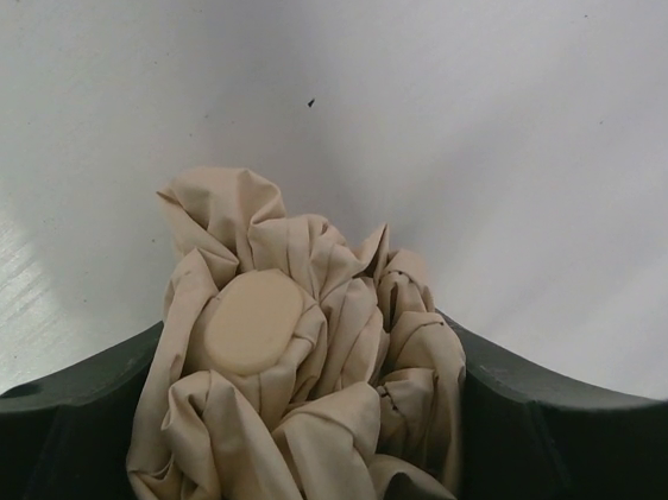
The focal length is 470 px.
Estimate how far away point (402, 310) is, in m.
0.107
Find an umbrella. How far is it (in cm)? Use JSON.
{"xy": [314, 425], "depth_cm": 7.8}
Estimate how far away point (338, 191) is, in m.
0.141
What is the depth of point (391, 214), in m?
0.154
